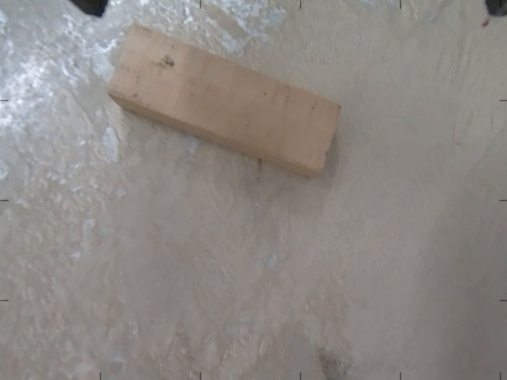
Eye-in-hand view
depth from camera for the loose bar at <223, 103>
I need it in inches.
5.3 inches
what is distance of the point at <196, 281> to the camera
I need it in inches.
5.6 inches
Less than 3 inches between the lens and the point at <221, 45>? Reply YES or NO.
NO
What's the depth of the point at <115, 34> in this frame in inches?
5.9 inches
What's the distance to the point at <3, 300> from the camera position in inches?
5.5 inches
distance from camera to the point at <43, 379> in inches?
5.4 inches
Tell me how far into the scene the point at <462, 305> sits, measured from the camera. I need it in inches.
5.7 inches
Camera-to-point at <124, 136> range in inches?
5.8 inches
